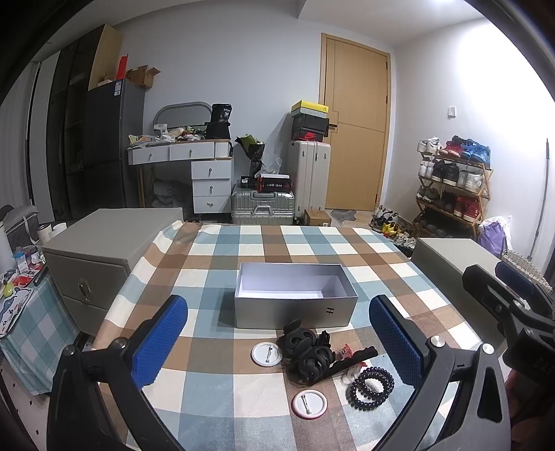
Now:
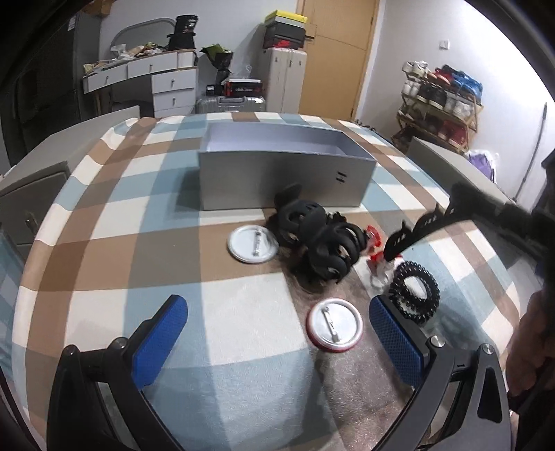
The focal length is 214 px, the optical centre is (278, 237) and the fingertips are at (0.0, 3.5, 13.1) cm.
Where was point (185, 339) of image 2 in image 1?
[219, 402]
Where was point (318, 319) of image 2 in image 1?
[299, 401]
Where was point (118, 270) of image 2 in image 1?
[179, 359]
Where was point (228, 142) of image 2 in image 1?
[255, 281]
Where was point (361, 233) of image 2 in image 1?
[331, 353]
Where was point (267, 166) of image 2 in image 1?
[279, 306]
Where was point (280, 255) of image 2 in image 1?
[283, 362]
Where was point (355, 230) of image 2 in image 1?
[327, 352]
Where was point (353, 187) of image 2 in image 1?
[340, 315]
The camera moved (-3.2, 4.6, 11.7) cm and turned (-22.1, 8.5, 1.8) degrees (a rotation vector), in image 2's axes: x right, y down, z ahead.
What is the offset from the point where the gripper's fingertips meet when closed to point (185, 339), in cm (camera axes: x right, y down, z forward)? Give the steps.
In image 1: (219, 402)
Lens distortion: too large to triangulate
Estimated depth ≈ 11.9 cm
Right of the camera ≈ -6.1 cm
Down from the camera ≈ 6.7 cm
From the fingertips = (right, down, depth) − fingertips = (-6.1, 6.7, 11.9) − (0.0, 3.5, 13.1) = (-6.1, 3.2, -1.2) cm
Between the fingers? no
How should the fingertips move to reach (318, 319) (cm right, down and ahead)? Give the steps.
In image 1: (299, 401)
Lens distortion: too large to triangulate
Estimated depth ≈ 14.1 cm
Right of the camera ≈ 2.8 cm
Down from the camera ≈ 5.8 cm
From the fingertips = (right, down, depth) − fingertips = (2.8, 5.8, 14.1) − (0.0, 3.5, 13.1) = (2.8, 2.3, 1.0) cm
Between the fingers? no
